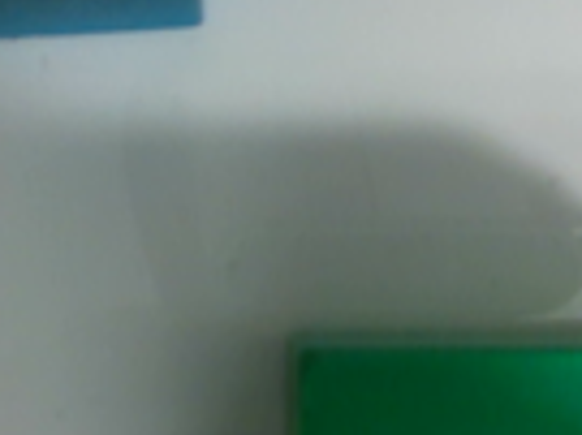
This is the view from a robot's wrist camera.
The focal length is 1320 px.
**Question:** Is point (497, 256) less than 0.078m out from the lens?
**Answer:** No.

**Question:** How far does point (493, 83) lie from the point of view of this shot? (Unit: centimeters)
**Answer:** 15.3cm.

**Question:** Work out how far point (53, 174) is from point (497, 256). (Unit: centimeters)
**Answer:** 5.2cm.

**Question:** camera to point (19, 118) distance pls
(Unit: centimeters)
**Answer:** 15.2cm.

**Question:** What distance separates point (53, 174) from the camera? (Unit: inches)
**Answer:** 6.0in.

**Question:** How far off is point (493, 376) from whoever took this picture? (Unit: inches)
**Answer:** 4.5in.

